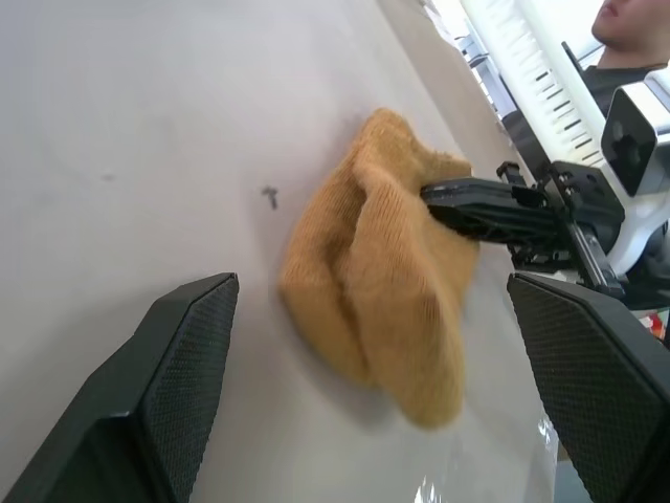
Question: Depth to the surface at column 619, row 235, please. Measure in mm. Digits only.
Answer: 210

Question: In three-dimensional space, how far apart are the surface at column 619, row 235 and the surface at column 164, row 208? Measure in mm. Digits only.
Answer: 219

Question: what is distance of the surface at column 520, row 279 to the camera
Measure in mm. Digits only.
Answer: 99

